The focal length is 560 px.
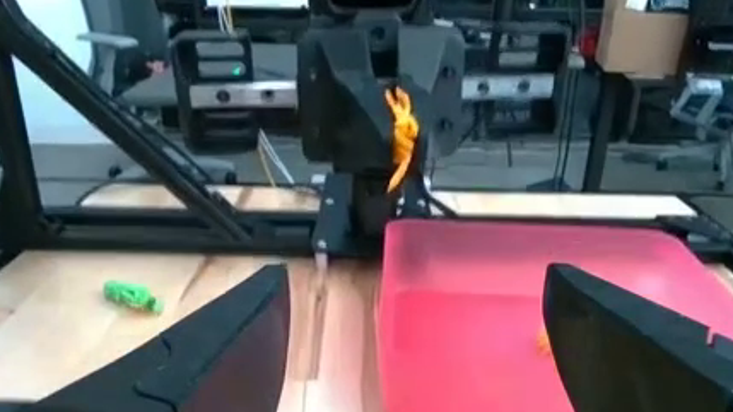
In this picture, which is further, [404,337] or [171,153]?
[171,153]

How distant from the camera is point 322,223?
582 mm

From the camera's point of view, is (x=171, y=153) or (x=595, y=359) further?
(x=171, y=153)

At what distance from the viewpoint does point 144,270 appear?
53.9cm

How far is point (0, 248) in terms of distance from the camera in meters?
0.562

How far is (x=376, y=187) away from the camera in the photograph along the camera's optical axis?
21.26 inches

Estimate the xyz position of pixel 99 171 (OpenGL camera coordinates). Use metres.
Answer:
(-1.460, 0.189, -3.038)

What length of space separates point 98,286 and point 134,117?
167mm

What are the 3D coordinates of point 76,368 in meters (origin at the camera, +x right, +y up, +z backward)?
(-0.213, -0.119, -0.410)

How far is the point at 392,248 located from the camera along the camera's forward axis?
0.487 m

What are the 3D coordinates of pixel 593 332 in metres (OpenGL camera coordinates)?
(0.035, -0.019, -0.085)

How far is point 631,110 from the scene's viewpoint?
3383mm

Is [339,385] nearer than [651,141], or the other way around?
[339,385]

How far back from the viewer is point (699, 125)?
10.286ft

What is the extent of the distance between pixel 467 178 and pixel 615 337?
297.6cm

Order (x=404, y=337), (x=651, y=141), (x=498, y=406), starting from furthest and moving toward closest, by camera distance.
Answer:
1. (x=651, y=141)
2. (x=404, y=337)
3. (x=498, y=406)

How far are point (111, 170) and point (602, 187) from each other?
2699mm

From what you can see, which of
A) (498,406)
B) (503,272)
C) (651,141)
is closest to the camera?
(498,406)

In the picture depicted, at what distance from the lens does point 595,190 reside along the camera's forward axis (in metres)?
2.632

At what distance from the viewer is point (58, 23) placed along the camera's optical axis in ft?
9.439

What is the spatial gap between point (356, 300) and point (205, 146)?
0.853ft

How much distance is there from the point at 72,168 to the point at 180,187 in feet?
9.602

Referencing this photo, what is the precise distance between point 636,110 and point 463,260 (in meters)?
3.338
